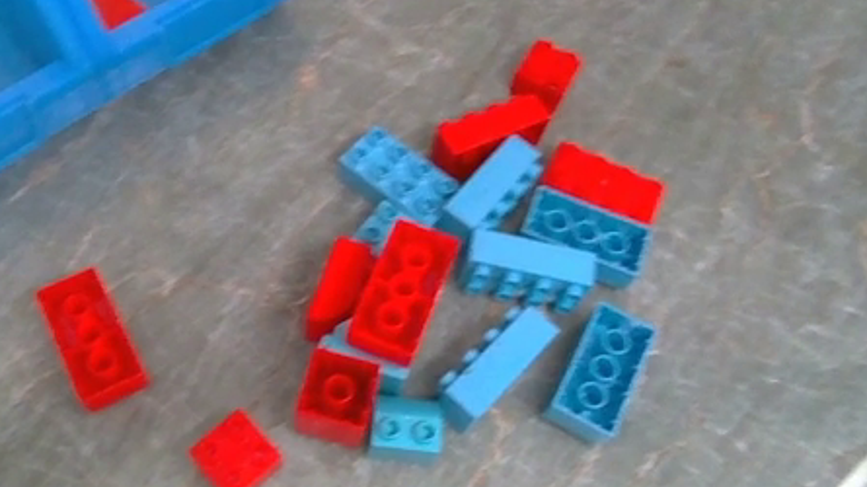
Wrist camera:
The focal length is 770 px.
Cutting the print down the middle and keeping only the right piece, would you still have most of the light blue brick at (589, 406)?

Yes

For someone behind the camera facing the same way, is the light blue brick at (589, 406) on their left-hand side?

No

